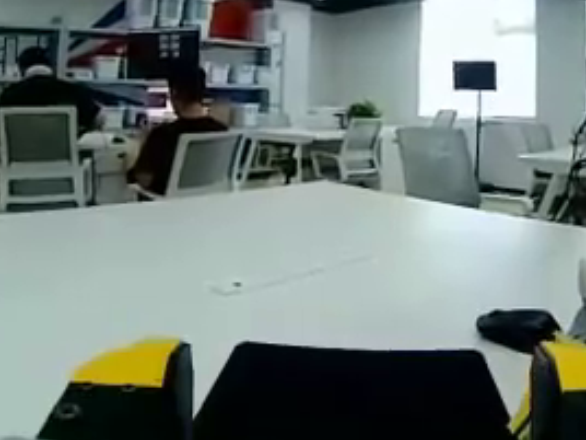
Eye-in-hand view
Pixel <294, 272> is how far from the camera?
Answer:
703 millimetres.
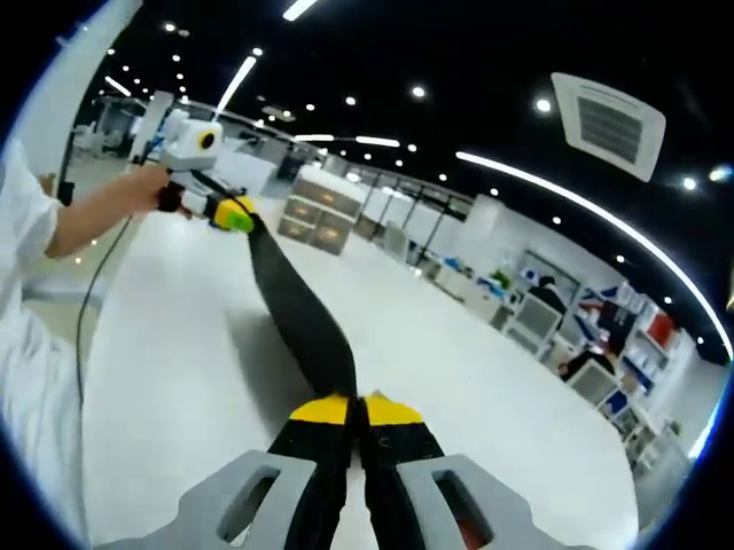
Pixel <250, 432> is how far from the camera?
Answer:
166 millimetres.
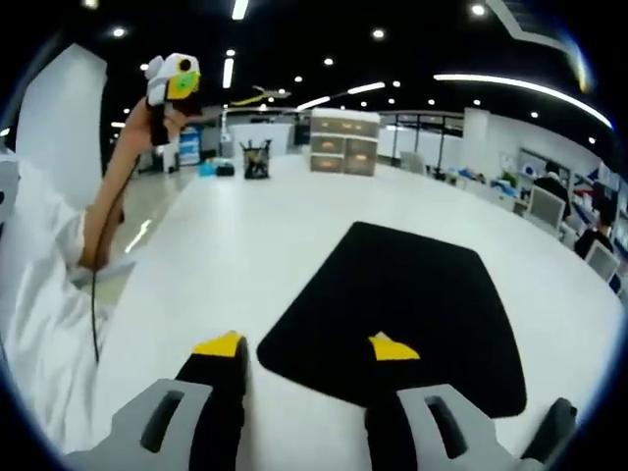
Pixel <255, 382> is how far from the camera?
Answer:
97 millimetres.
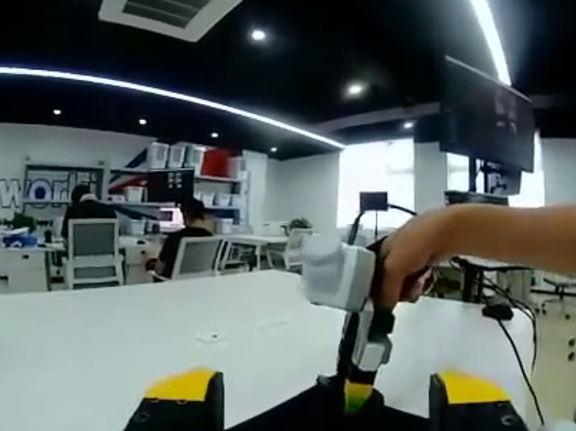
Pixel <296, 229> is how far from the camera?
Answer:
4369 millimetres.
